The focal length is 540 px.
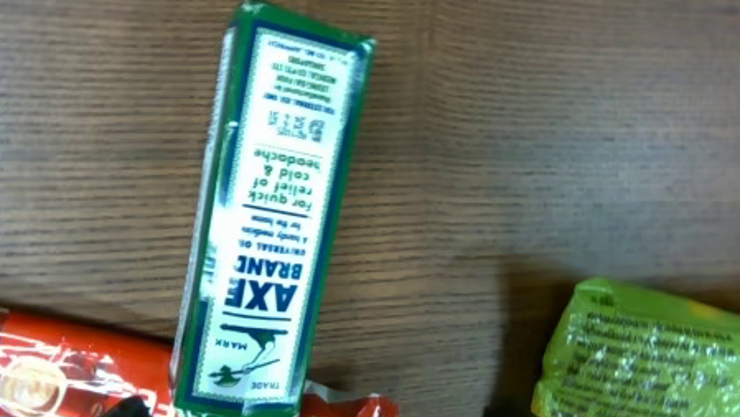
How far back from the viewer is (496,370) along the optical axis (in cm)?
18.4

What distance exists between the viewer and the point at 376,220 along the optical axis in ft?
0.532

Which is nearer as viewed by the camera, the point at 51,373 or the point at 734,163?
the point at 51,373

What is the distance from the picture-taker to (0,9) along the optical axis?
0.123 m

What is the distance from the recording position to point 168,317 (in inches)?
5.77

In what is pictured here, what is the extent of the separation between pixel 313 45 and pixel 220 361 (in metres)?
0.074

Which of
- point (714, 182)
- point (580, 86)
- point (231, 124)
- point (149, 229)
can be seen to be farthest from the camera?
point (714, 182)

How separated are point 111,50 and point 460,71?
97 millimetres

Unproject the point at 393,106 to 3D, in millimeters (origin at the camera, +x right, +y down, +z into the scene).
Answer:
(6, -29, 158)

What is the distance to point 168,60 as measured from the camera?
0.137m

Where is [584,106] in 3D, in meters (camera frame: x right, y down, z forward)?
(0.067, -0.032, 0.178)

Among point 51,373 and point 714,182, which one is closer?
point 51,373

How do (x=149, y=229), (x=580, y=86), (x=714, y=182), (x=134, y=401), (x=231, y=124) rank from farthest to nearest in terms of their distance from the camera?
1. (x=714, y=182)
2. (x=580, y=86)
3. (x=149, y=229)
4. (x=231, y=124)
5. (x=134, y=401)

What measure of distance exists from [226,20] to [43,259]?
3.14 inches

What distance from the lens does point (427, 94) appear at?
6.33 inches

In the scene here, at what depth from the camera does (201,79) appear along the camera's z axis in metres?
0.141

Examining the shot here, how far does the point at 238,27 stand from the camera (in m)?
0.116

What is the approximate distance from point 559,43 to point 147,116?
0.124 m

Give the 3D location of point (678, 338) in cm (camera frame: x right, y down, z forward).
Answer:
(9.3, 4.0, 16.8)

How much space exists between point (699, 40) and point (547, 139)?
0.063m

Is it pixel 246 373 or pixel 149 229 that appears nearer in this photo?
pixel 246 373

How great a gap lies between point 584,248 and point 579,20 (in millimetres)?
73

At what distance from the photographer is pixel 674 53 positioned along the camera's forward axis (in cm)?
18.5
